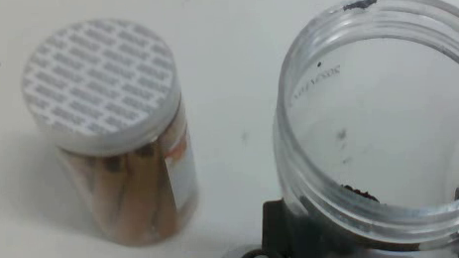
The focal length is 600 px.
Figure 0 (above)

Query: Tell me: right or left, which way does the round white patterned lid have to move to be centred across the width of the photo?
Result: right
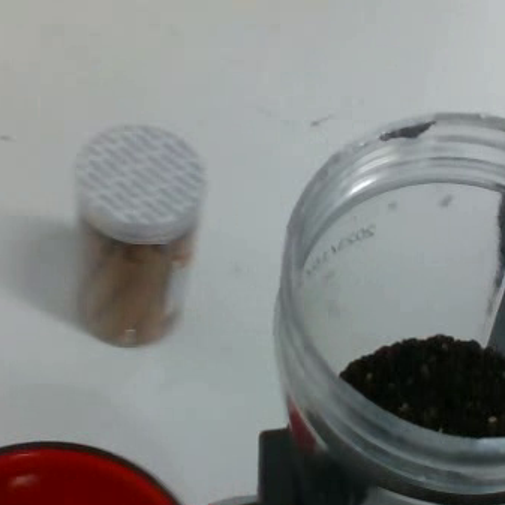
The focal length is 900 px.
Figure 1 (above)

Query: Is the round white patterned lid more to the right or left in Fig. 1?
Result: left
